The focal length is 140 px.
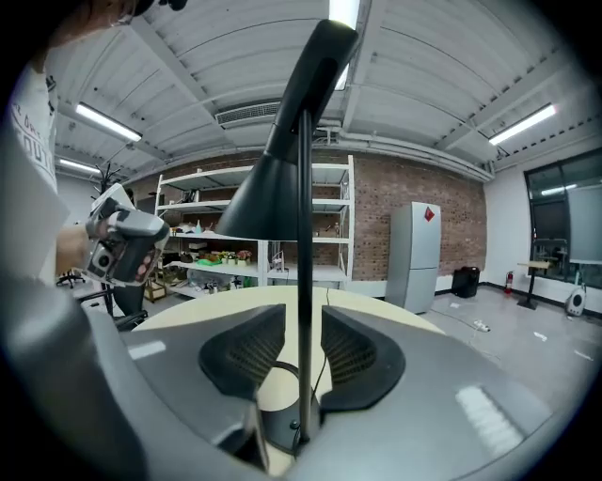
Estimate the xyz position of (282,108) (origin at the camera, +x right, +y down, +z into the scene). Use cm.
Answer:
(-2.0, -12.4, 10.8)

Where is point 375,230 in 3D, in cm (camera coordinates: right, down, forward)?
(112.6, -10.6, 207.0)

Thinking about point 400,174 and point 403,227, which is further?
point 400,174

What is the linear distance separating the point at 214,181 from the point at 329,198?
5.815ft

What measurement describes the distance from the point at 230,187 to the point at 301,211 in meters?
2.488

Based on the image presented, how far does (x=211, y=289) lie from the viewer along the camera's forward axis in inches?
70.27

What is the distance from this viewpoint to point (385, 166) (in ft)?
6.699

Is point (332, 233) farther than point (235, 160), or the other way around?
point (235, 160)

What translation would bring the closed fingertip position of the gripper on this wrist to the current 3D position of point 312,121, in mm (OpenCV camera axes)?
(17, -173, 17)

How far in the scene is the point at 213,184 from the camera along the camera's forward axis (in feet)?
6.560

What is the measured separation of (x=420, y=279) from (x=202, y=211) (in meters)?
3.419

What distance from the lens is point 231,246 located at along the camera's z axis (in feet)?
7.132

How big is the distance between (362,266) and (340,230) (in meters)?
0.672

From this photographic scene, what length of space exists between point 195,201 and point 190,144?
1.706 meters

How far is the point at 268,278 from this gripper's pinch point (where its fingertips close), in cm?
167.8

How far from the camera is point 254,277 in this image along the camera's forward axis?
1992mm

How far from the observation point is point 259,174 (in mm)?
132

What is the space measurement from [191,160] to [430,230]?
13.660ft

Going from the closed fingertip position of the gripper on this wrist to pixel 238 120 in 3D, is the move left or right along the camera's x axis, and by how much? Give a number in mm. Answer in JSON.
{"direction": "left", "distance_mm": 853}

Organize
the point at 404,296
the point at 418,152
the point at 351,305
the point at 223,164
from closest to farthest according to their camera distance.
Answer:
the point at 351,305, the point at 404,296, the point at 418,152, the point at 223,164

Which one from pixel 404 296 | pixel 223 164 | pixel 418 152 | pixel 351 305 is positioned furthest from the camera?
pixel 223 164

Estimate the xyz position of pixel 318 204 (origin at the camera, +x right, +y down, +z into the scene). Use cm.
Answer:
(16.1, -35.7, 149.6)

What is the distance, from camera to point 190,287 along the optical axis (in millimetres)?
1842

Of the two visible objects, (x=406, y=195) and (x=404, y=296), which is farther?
(x=406, y=195)

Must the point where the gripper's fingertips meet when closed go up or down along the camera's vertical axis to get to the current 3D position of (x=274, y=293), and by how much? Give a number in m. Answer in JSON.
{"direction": "down", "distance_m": 0.234}

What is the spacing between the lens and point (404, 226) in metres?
1.609

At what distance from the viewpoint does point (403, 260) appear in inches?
63.84
